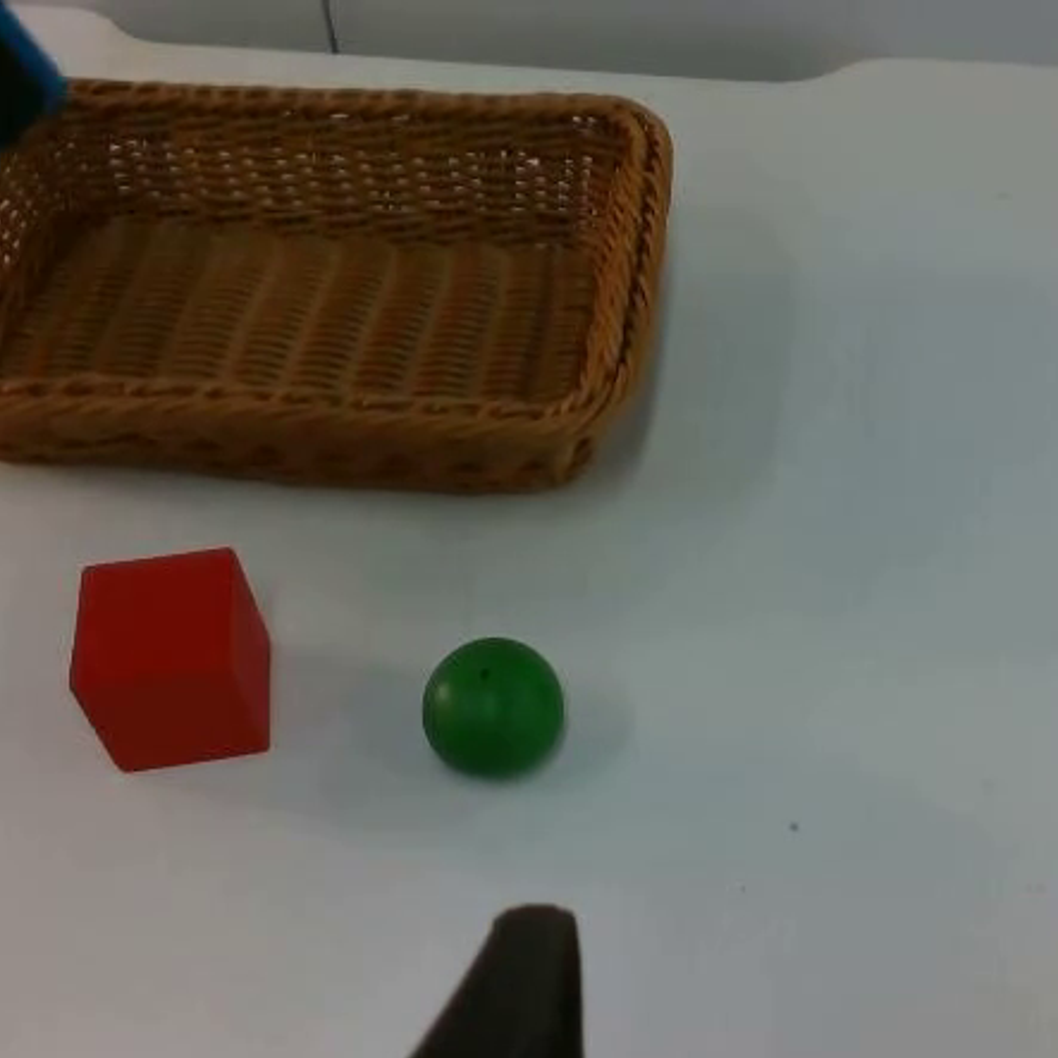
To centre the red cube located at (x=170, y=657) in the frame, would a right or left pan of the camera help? left
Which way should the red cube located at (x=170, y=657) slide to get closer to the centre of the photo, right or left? right
